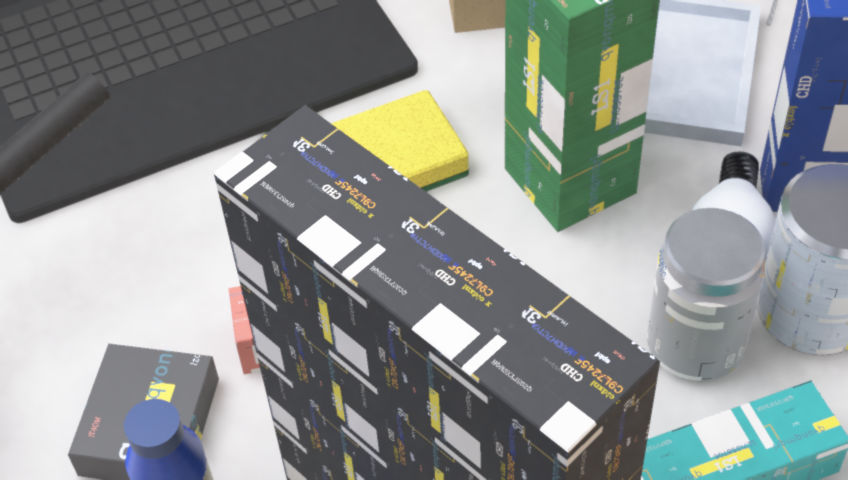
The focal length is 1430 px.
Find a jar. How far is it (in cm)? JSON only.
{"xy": [705, 293], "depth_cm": 84.1}
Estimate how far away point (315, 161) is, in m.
0.639
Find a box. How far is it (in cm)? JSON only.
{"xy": [133, 385], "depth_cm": 89.7}
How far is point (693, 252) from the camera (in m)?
0.846
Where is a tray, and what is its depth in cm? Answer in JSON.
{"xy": [702, 70], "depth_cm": 108.0}
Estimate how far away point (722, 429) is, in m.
0.848
